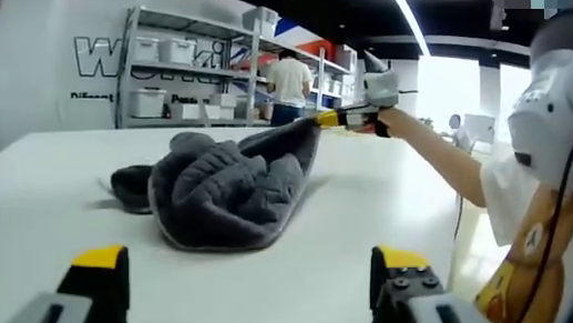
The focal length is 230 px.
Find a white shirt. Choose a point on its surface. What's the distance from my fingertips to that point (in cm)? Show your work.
Where the fingertips would meet: pixel (254, 230), depth ≈ 12.4 cm
White shirt: pixel (289, 73), depth ≈ 253.1 cm
Forward = object depth − fingertip depth = 253.1 − 12.4 = 240.7 cm
Right of the fingertips ≈ 34.7 cm
Down from the fingertips ≈ -80.6 cm
Distance = √(forward² + right² + down²) = √(240.7² + 34.7² + (-80.6)²) = 256.2 cm
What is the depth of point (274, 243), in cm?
23.6
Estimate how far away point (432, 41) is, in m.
3.937
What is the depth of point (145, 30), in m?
2.372
